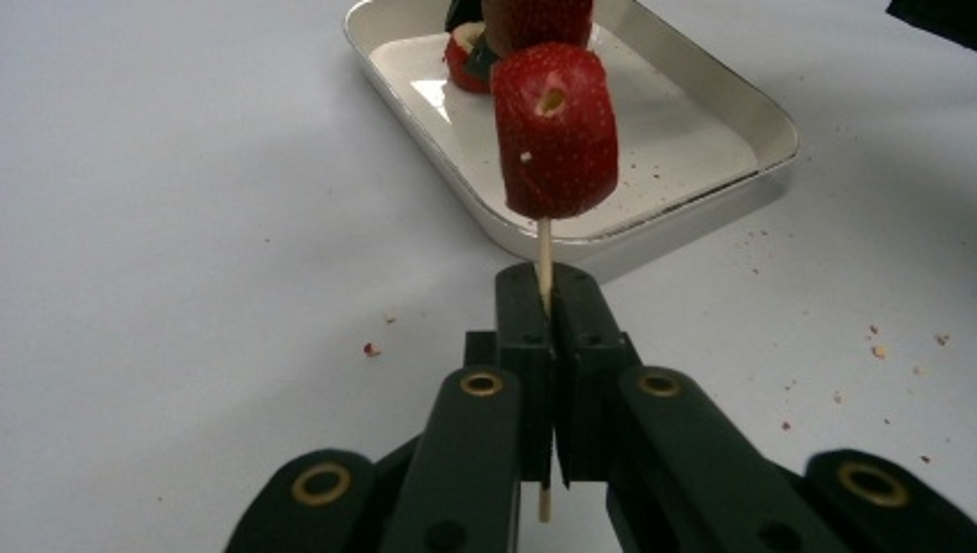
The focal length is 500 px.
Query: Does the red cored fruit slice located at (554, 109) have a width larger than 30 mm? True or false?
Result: false
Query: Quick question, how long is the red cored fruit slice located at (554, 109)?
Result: 28 mm
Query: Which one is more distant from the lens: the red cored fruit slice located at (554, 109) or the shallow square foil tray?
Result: the shallow square foil tray
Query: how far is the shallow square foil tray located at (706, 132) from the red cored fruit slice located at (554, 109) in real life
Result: 169 mm
